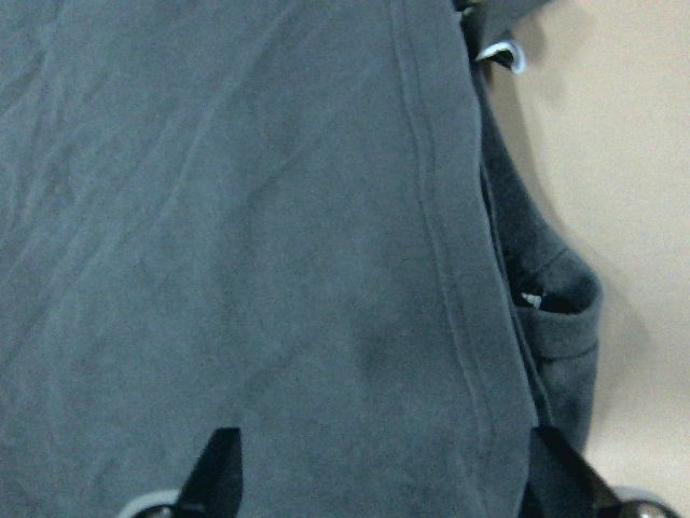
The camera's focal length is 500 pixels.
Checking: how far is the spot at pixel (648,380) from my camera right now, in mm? roughly 173 mm
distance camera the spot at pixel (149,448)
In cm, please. roughly 24.2 cm
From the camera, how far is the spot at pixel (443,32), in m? roughly 0.202 m
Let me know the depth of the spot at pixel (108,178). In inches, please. roughly 10.1 in
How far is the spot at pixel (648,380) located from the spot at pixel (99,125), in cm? roughly 27.3 cm
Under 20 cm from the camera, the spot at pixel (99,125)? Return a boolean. false
